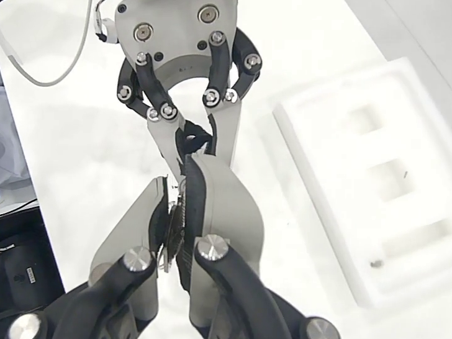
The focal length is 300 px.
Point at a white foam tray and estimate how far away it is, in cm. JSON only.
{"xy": [384, 146], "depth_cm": 40.3}
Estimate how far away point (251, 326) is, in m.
0.07
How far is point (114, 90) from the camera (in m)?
0.49
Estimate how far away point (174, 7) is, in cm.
16.9
